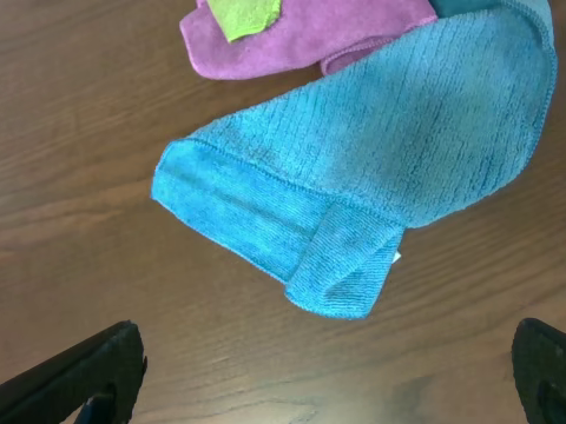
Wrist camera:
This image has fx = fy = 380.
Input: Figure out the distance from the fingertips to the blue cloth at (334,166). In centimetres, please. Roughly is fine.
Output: About 18 cm.
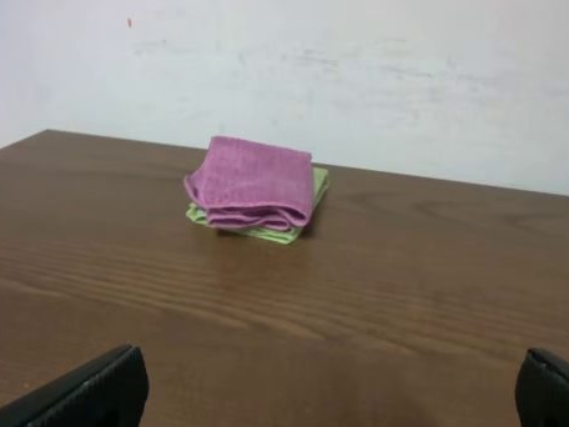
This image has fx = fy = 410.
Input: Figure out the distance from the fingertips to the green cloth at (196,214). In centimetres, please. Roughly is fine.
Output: About 39 cm.
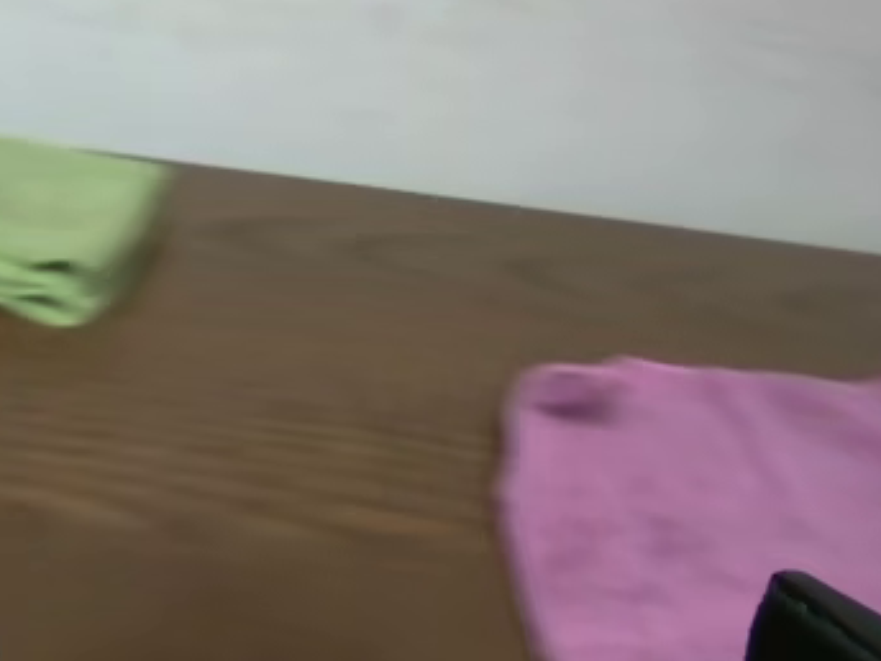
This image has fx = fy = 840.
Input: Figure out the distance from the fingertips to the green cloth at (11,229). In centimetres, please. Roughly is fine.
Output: About 39 cm.
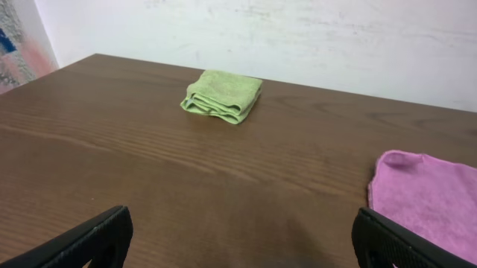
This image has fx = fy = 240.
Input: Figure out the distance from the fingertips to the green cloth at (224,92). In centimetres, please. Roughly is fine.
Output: About 39 cm.
